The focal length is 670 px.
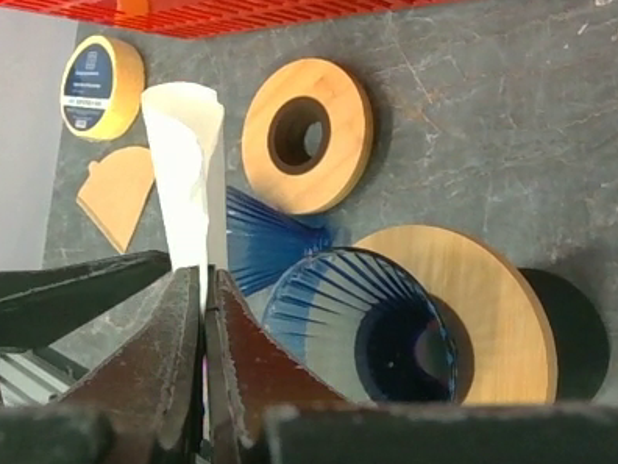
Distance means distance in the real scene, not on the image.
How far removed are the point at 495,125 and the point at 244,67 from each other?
0.241m

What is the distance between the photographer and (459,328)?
0.999ft

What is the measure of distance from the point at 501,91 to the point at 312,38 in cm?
16.9

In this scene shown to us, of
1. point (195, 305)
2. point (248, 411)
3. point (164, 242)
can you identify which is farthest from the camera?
point (164, 242)

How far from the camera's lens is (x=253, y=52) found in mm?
590

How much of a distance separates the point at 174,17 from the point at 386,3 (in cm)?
17.3

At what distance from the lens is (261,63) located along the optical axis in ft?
1.917

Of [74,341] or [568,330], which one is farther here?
[74,341]

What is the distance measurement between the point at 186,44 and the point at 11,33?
28.0cm

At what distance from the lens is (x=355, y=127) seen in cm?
48.9

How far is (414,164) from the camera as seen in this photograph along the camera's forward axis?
0.488 meters

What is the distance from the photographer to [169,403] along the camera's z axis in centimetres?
7.7

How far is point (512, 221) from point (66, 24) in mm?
642

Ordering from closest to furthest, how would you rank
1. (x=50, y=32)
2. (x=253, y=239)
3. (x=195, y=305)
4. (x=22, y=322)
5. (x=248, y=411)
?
(x=248, y=411)
(x=195, y=305)
(x=22, y=322)
(x=253, y=239)
(x=50, y=32)

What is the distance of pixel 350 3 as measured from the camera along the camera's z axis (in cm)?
47.3

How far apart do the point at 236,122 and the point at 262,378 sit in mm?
527

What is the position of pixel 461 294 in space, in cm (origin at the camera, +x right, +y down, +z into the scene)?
(6.4, 2.7, 30.5)

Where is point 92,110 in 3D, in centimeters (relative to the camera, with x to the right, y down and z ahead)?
(-22.7, -12.8, 67.6)

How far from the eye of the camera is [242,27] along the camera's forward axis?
1.860ft

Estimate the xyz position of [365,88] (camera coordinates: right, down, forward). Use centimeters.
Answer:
(4.1, -10.9, 51.7)

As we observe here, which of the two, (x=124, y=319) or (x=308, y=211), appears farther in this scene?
(x=124, y=319)

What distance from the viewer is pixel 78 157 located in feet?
2.480

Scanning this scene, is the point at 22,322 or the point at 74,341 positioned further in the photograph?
the point at 74,341
